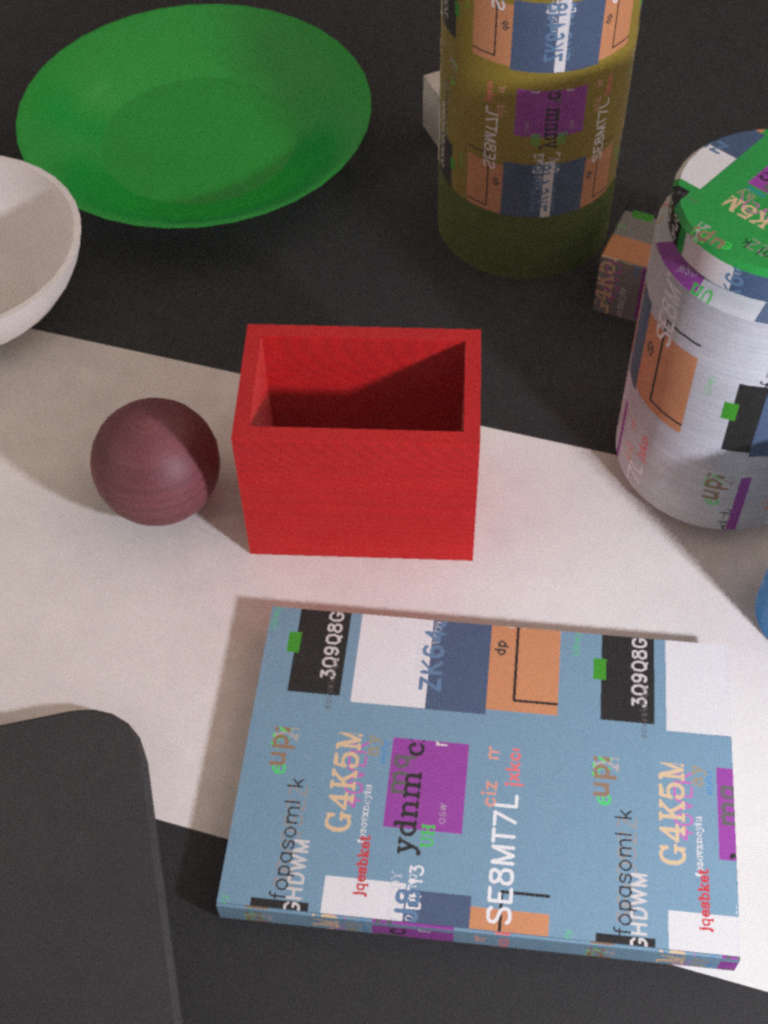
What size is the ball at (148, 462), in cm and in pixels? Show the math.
Actual size ≈ 5.3 cm
Edges: (90, 462), (220, 462)
Size in pixels = 220 - 90 = 130 px
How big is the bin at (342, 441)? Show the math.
Actual size ≈ 9.5 cm
Edges: (231, 439), (479, 445)
Size in pixels = √((479 - 231)² + (445 - 439)²) = 248 px
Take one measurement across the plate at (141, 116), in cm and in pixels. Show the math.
Actual size ≈ 18.7 cm
Edges: (17, 116), (369, 116)
Size in pixels = 369 - 17 = 352 px
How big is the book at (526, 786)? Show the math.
Actual size ≈ 18.2 cm
Edges: (244, 757), (734, 808)
Size in pixels = √((734 - 244)² + (808 - 757)²) = 493 px
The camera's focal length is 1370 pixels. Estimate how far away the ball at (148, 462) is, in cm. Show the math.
Depth = focal length · actual size / size in pixels = 1370 · 5.3 / 130 = 55.9 cm
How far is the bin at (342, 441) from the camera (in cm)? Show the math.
Depth = focal length · actual size / size in pixels = 1370 · 9.5 / 248 = 52.5 cm
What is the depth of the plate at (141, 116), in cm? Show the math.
Depth = focal length · actual size / size in pixels = 1370 · 18.7 / 352 = 72.8 cm
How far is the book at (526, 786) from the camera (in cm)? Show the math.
Depth = focal length · actual size / size in pixels = 1370 · 18.2 / 493 = 50.6 cm
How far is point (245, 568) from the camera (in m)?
0.582
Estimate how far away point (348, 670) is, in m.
0.538
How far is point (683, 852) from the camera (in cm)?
49.1
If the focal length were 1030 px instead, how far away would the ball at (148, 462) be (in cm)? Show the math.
Depth = focal length · actual size / size in pixels = 1030 · 5.3 / 130 = 42.0 cm
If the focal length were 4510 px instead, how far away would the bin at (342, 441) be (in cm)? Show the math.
Depth = focal length · actual size / size in pixels = 4510 · 9.5 / 248 = 172.8 cm
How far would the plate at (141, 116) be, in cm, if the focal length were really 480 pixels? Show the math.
Depth = focal length · actual size / size in pixels = 480 · 18.7 / 352 = 25.5 cm
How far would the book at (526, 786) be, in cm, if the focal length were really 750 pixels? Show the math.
Depth = focal length · actual size / size in pixels = 750 · 18.2 / 493 = 27.7 cm
